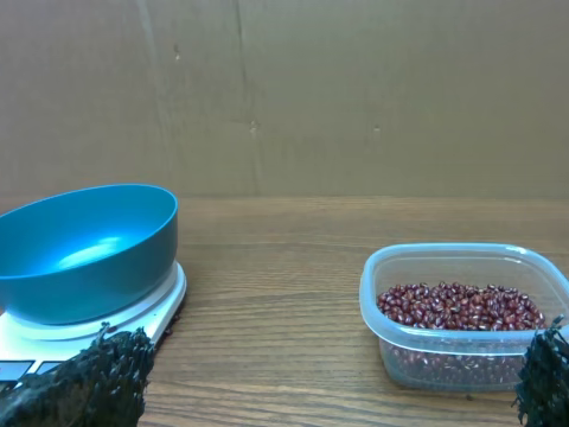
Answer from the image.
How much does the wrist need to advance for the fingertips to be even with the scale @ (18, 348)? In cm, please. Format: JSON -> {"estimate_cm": 16.5}
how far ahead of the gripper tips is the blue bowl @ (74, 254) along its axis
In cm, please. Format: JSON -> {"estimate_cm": 26.8}
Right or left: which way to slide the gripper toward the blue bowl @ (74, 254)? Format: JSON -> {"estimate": "left"}
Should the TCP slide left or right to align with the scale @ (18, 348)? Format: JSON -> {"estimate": "left"}
